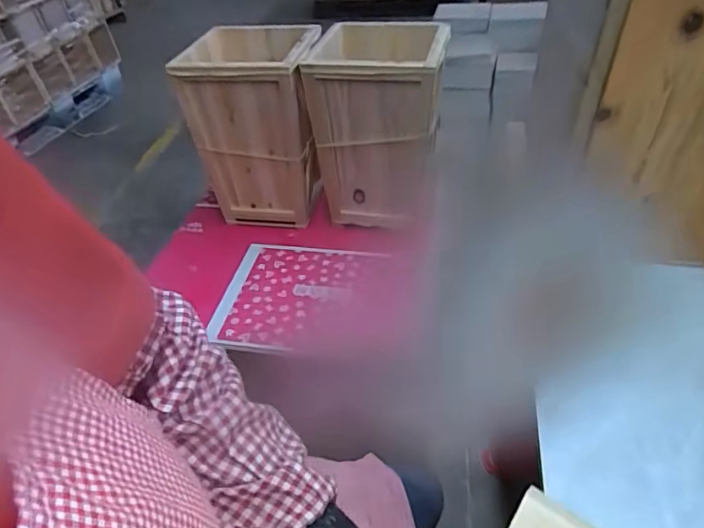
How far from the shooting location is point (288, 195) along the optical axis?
1.09 meters

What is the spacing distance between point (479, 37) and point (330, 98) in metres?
1.02

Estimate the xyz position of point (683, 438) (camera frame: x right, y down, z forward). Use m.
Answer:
(0.284, 0.150, 0.419)

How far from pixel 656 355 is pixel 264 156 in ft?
2.58

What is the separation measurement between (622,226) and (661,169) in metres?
0.08

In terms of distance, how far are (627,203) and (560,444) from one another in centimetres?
30.7

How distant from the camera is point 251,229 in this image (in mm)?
1165

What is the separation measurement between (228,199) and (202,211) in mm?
137

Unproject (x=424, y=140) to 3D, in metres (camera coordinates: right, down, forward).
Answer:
(0.138, -0.237, 0.940)

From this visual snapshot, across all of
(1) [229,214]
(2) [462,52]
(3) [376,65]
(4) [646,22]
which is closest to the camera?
(4) [646,22]

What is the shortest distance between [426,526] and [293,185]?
700 mm

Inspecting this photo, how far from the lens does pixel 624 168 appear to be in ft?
1.78

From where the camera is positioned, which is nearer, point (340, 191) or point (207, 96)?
point (207, 96)

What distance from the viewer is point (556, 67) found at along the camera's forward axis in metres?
0.87

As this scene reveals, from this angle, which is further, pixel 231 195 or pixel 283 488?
pixel 231 195

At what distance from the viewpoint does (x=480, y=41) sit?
1682 millimetres

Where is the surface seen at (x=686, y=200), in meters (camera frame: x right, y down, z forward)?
(0.369, -0.070, 0.543)

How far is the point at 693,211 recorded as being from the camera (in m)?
0.55

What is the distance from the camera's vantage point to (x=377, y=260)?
1.03 metres

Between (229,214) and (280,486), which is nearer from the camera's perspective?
(280,486)

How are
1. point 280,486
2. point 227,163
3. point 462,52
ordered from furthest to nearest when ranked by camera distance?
point 462,52 → point 227,163 → point 280,486

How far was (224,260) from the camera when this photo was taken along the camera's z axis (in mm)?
1123

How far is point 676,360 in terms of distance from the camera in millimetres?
462
